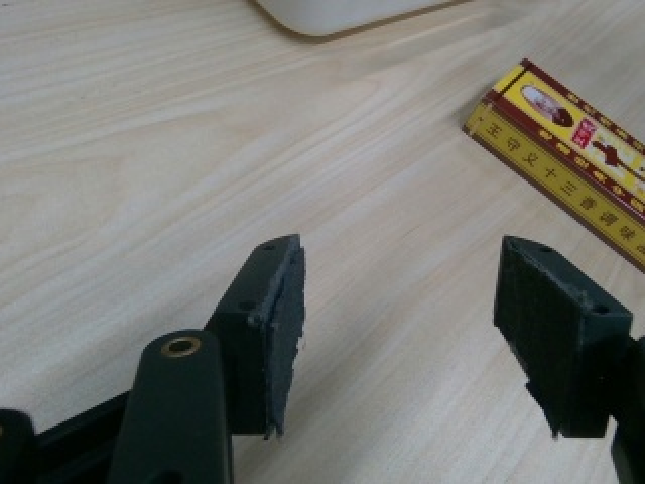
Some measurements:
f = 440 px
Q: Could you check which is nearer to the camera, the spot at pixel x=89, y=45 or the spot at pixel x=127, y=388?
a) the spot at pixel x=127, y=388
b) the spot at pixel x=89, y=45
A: a) the spot at pixel x=127, y=388
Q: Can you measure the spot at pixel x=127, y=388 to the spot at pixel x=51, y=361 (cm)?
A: 2.2 cm
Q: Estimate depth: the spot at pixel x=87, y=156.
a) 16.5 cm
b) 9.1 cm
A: a) 16.5 cm
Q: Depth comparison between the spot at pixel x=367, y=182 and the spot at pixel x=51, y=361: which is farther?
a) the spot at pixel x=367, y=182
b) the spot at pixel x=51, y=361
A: a) the spot at pixel x=367, y=182
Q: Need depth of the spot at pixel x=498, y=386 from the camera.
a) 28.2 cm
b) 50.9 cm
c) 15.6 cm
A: c) 15.6 cm
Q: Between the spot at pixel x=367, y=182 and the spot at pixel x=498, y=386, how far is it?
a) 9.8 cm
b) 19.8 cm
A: a) 9.8 cm
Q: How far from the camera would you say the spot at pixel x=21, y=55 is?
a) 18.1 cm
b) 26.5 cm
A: a) 18.1 cm
